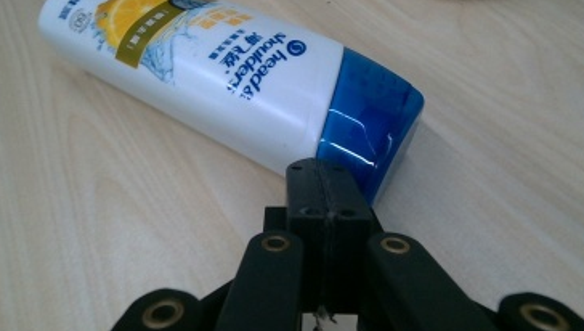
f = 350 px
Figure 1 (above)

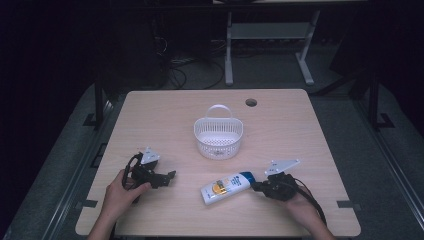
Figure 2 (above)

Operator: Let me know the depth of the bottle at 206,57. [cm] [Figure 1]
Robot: I'd say 12.5cm.
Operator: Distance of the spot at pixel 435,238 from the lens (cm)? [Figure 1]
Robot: Roughly 12.0cm from the viewpoint.
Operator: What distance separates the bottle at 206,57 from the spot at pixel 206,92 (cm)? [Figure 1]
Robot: That's roughly 1.3cm.
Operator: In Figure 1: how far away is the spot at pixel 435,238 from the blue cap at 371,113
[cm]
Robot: Around 4.8cm, point to point.
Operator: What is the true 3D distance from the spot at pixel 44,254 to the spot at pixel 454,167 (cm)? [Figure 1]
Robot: Looks like 16.2cm.
